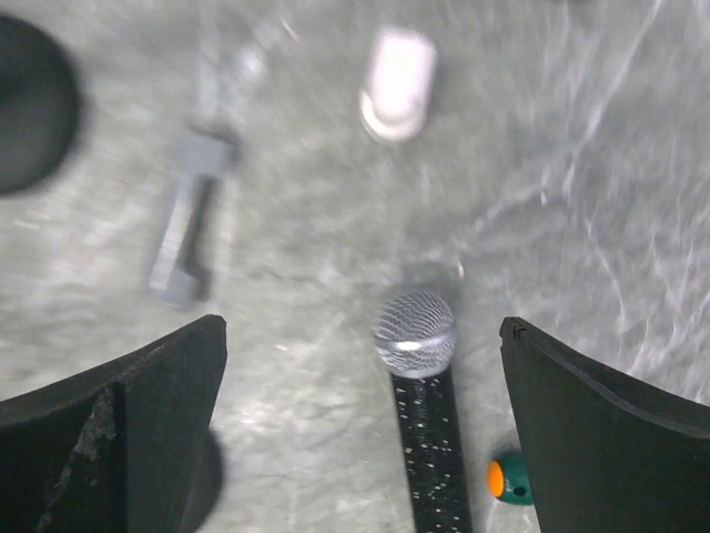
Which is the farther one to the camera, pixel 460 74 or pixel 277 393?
pixel 277 393

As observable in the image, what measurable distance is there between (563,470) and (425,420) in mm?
208

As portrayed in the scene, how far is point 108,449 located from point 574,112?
317mm

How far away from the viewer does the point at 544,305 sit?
322mm

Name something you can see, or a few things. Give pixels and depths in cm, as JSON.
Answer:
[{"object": "black handheld microphone", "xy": [432, 445], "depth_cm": 29.8}]

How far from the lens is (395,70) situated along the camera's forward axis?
251mm

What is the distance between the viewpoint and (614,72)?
302 mm

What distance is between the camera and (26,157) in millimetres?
297

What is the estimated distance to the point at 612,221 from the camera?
0.32 m

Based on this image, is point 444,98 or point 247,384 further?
point 247,384

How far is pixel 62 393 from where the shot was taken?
8.8cm

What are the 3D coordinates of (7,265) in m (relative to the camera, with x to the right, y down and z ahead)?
(-0.223, 0.000, 0.318)

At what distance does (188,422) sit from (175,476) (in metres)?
0.01

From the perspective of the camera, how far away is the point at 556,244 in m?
0.32

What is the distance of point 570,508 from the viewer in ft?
0.30

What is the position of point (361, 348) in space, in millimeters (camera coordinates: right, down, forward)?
(4, 55, 325)

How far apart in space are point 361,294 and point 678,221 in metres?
0.22

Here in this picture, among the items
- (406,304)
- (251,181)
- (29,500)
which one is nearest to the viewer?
(29,500)
